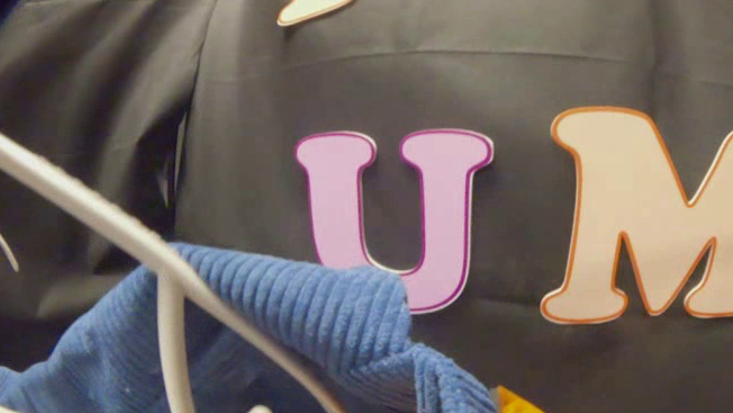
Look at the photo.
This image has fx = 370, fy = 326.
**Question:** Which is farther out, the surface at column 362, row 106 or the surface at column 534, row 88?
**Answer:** The surface at column 362, row 106.

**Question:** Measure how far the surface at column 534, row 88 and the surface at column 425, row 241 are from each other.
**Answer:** About 10.7 inches.

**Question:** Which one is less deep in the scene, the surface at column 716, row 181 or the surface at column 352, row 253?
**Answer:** The surface at column 716, row 181.

